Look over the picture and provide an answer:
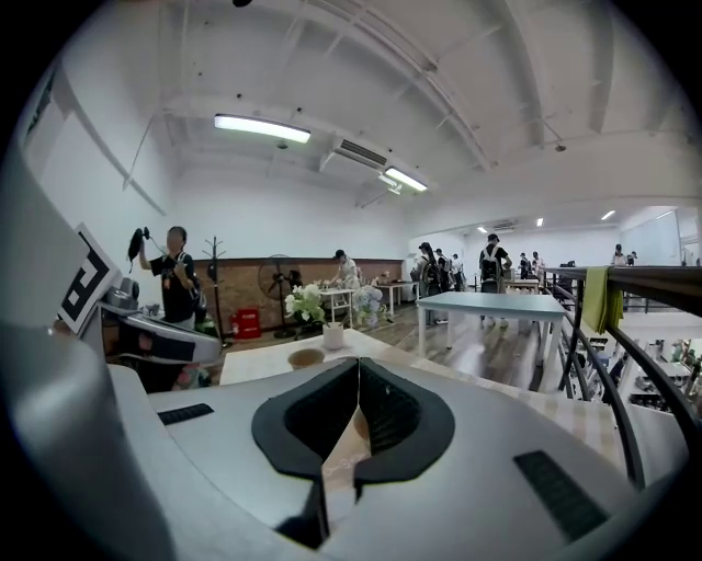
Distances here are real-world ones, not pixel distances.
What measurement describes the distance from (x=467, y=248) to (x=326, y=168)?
4220 millimetres

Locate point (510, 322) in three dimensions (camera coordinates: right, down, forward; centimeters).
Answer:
(274.4, 77.7, 231.3)

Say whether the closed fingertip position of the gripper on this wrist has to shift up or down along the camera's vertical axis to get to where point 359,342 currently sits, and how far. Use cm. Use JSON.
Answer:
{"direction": "down", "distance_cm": 21.4}

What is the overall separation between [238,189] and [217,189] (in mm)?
377

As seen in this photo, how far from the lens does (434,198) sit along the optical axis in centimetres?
386.6

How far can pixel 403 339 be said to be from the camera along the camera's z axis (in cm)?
243.8

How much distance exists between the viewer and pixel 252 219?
102.16 inches

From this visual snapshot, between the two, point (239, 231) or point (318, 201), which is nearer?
point (239, 231)

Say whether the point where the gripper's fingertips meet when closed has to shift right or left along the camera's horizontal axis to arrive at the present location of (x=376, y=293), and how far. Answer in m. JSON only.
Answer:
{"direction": "right", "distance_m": 0.073}

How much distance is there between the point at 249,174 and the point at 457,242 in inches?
213.02

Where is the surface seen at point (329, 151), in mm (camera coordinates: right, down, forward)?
(-440, -1962, 2146)

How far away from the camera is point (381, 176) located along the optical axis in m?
2.680

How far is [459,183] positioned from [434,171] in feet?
2.209

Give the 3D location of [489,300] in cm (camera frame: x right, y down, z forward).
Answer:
(113.3, 18.2, 120.6)

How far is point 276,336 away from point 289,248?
1.647 m

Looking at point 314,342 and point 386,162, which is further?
point 386,162

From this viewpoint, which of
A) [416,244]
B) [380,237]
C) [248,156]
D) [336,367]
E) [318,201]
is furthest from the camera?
[416,244]

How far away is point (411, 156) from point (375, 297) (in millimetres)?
3531

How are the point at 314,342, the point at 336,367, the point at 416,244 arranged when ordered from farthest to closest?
the point at 416,244, the point at 314,342, the point at 336,367

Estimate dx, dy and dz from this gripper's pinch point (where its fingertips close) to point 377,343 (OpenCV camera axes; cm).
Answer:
(8.8, 21.2, 55.1)

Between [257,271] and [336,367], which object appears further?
[257,271]

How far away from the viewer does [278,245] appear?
113.67 inches

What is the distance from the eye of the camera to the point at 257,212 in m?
2.633

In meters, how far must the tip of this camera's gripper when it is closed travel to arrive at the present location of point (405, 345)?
2.358

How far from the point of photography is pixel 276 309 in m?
2.946

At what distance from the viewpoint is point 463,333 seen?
7.574ft

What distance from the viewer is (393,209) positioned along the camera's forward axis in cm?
451.5
